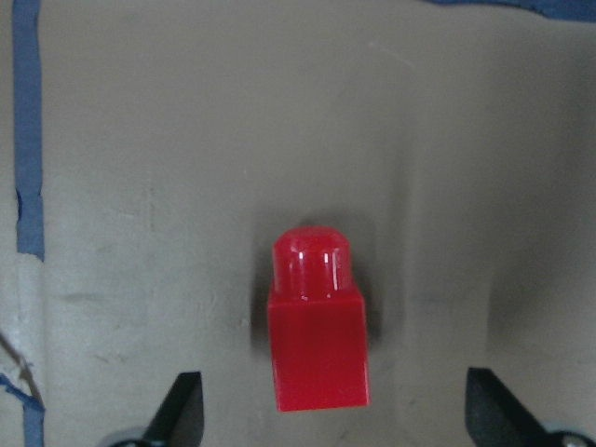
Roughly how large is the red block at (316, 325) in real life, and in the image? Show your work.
Physical size ~ 5.9 cm
Opposite edges: (310, 227), (322, 408)
Size in pixels = sqrt((322 - 310)**2 + (408 - 227)**2) = 181 px
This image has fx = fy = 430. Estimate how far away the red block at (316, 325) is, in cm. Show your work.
Depth = focal length * physical size / size in pixels = 430 * 5.9 / 181 = 14.0 cm
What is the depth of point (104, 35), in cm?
15.2
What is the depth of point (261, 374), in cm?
17.4
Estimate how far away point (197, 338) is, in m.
0.171
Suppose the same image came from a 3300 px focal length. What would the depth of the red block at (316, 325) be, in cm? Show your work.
Depth = focal length * physical size / size in pixels = 3300 * 5.9 / 181 = 107.6 cm
